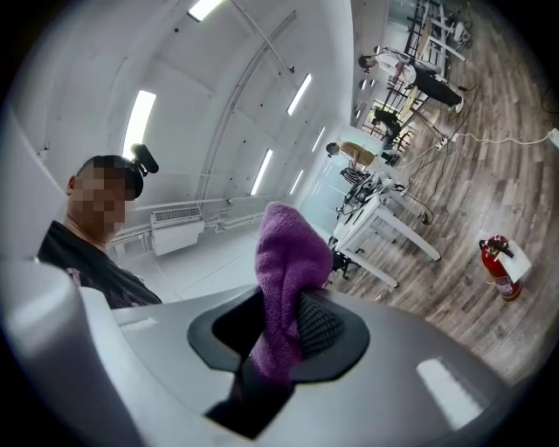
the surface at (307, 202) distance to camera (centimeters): 574.8
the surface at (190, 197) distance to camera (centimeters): 242.9
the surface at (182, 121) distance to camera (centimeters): 145.4
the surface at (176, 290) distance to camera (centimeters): 162.3
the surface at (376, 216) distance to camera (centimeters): 84.7
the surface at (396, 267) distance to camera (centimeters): 114.2
